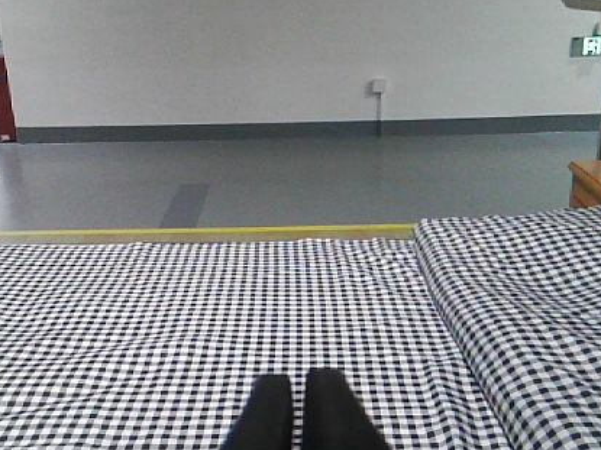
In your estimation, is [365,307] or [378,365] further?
[365,307]

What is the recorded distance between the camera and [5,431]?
899 mm

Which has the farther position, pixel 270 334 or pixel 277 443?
pixel 270 334

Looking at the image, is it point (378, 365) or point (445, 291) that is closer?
point (378, 365)

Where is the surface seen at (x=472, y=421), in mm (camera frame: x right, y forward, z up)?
(214, 890, -245)

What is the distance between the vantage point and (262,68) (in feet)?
14.851

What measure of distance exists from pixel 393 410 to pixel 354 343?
0.184 meters

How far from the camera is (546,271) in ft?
3.857

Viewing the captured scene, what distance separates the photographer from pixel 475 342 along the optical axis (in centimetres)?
100.9

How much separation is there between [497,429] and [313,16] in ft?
12.646

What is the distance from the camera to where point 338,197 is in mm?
3478

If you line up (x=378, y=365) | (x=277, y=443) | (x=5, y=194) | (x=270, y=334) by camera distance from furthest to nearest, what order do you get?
(x=5, y=194) > (x=270, y=334) > (x=378, y=365) > (x=277, y=443)

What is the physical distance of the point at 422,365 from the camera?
1025 mm

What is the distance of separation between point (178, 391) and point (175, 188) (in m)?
2.783

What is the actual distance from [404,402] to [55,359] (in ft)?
1.712

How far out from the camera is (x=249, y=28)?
4438mm

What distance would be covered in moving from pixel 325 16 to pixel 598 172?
277.7 centimetres

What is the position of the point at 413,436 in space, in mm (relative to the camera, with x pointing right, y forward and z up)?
(137, 870, -258)

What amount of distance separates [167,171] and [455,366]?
3180mm

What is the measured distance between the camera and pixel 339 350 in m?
1.075

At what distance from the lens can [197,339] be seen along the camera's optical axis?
43.94 inches

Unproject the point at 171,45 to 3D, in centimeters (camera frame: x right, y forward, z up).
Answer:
(-79.8, 447.8, 111.1)

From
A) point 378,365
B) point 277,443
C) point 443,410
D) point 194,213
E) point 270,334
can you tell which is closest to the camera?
point 277,443
